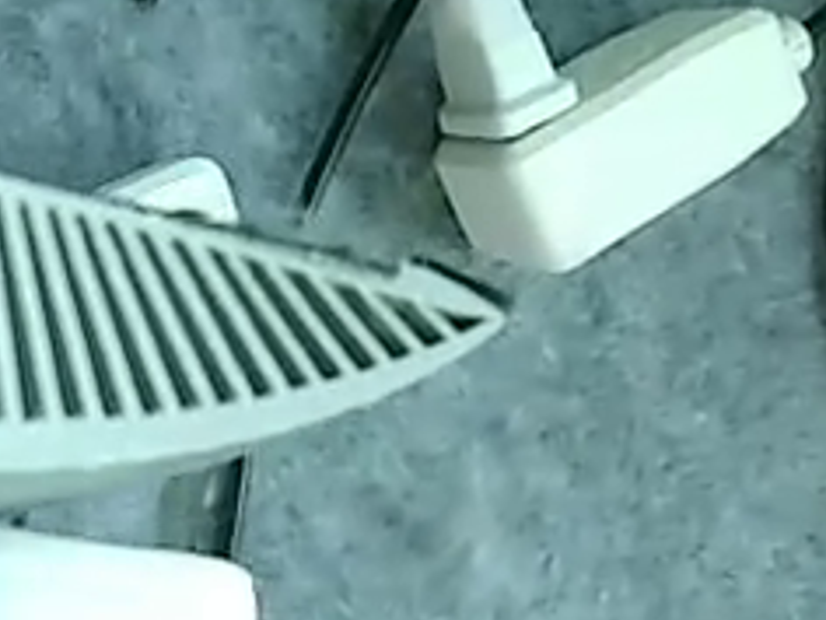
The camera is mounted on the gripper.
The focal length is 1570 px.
Estimate the physical length of the white plug at (x=687, y=92) from the picture.
A. 8.6 centimetres
B. 6.0 centimetres
B
From where this photo was taken, how far away is the white plug at (x=687, y=92)?
A. 40.1 centimetres
B. 68.1 centimetres
C. 23.6 centimetres
C
Planning a pinch grasp: is the white plug at (x=687, y=92) narrower than the 6 centimetres finger gap?
A. No
B. Yes
B
